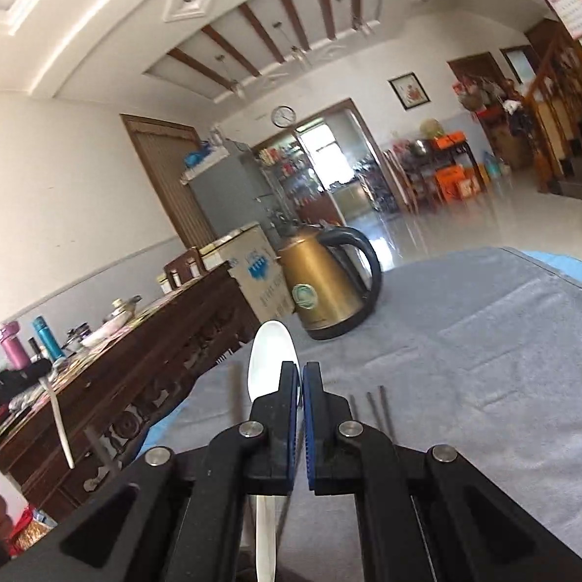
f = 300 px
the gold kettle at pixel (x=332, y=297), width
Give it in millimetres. 183 millimetres
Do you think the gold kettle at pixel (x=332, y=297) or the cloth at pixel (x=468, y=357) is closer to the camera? The cloth
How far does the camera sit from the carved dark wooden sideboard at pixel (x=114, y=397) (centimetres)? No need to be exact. 50 centimetres
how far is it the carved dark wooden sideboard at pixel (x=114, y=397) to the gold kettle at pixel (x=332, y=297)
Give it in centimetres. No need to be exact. 48 centimetres
